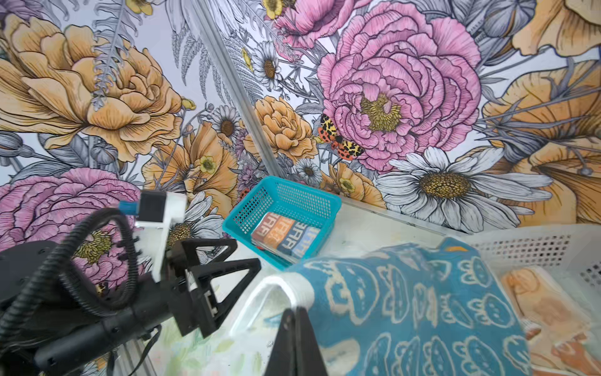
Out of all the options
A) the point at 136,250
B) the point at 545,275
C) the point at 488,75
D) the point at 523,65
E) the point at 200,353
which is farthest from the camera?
the point at 200,353

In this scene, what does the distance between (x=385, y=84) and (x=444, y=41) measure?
11.5cm

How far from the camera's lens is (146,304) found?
22.0 centimetres

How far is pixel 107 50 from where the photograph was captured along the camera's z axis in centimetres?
47.7

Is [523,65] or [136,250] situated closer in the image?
[136,250]

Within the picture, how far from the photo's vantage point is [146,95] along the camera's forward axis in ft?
1.80

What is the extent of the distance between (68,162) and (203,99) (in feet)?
1.16

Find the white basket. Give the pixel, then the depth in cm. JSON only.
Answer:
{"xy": [520, 248], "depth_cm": 42.4}

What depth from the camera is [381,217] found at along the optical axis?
0.66 metres

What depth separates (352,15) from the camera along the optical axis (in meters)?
0.40

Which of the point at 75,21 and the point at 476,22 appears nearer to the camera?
the point at 476,22

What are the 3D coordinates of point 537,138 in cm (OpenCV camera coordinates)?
(40.1, -9.3, 35.0)

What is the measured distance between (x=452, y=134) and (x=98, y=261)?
89.6 cm

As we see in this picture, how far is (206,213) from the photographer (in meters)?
0.77

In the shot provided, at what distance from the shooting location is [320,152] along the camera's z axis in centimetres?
72.0

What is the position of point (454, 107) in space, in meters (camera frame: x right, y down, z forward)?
(0.298, -0.157, 0.394)

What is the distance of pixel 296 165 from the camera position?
87.0 cm

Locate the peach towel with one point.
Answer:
(546, 312)

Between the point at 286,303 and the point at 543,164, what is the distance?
0.52 metres
